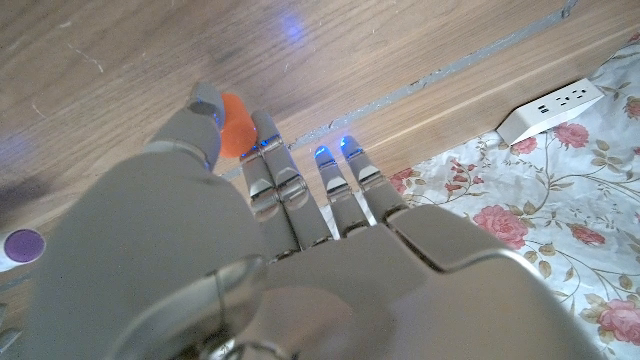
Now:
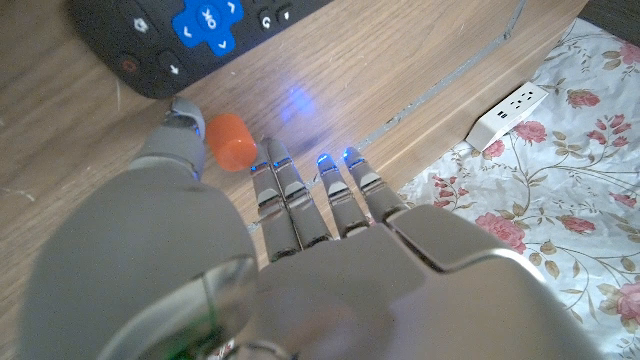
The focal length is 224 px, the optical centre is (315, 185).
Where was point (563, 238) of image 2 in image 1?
[566, 244]
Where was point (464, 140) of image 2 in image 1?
[495, 130]
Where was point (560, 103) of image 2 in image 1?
[615, 110]
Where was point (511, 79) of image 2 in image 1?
[564, 70]
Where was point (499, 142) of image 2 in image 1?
[532, 139]
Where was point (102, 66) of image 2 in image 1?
out of view
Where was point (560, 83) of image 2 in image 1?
[623, 87]
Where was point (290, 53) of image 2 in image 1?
out of view
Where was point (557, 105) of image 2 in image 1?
[611, 111]
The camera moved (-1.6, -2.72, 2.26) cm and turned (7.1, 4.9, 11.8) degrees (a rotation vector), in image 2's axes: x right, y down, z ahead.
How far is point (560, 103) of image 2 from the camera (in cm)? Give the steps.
Same point in image 1: (615, 110)
Lens distortion: small, but non-square pixels can throw off triangulation
Depth by eye ≈ 46.7 cm
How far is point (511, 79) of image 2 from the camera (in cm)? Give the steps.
Same point in image 1: (564, 70)
Lens distortion: small, but non-square pixels can throw off triangulation
Depth by eye ≈ 40.6 cm
